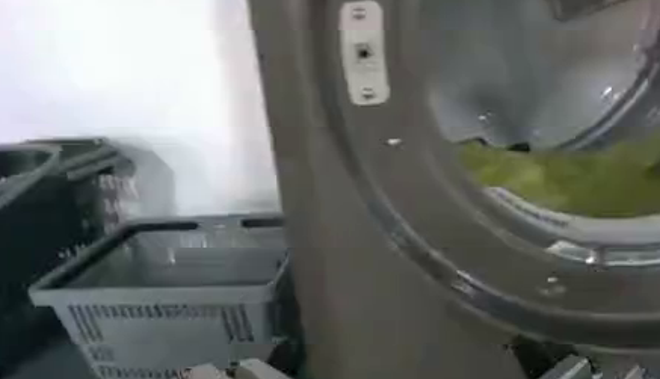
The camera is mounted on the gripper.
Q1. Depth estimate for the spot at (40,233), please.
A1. 61.4 cm.

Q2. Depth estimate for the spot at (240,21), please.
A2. 60.4 cm.

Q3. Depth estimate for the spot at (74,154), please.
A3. 65.3 cm.

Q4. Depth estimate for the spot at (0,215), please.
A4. 57.4 cm.

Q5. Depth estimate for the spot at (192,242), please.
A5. 66.5 cm.

